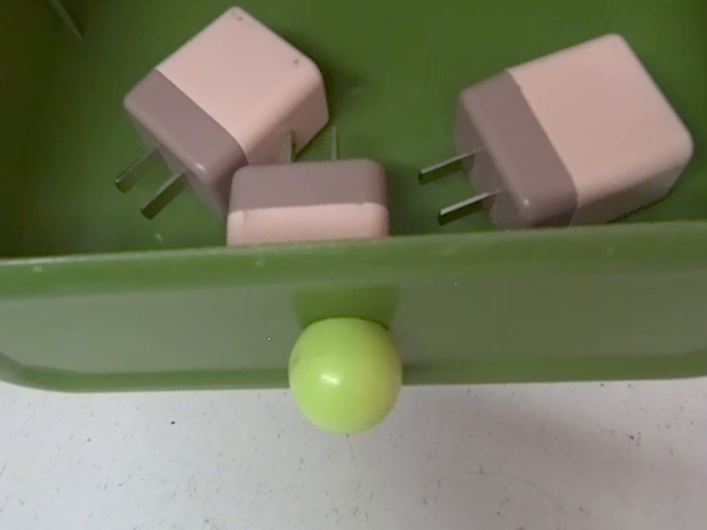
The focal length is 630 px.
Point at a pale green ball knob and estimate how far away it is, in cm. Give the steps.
Location: (341, 362)
Edges: (289, 375), (401, 375)
Size in pixels = 401 - 289 = 112 px
Actual size ≈ 2.2 cm
Depth = focal length × actual size / size in pixels = 630 × 2.2 / 112 = 12.4 cm
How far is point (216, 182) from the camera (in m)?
0.17
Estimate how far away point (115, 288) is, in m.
0.12
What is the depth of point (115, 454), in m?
0.24
